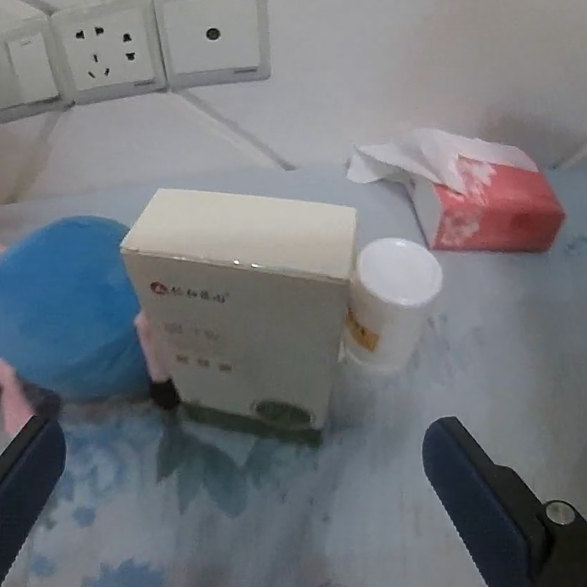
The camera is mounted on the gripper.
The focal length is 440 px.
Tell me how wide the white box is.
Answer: 7.5 centimeters.
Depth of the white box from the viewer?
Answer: 14.5 centimeters.
